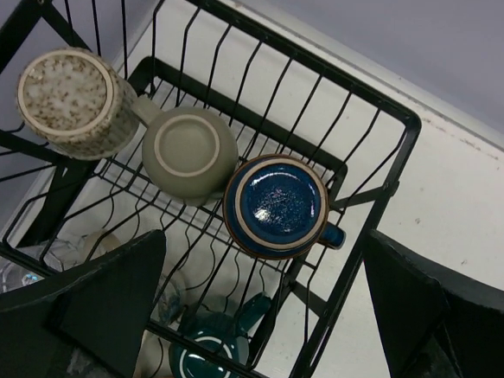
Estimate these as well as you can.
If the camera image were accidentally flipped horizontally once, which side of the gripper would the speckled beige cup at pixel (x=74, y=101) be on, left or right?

right

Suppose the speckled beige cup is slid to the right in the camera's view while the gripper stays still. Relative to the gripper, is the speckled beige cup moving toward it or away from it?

toward it

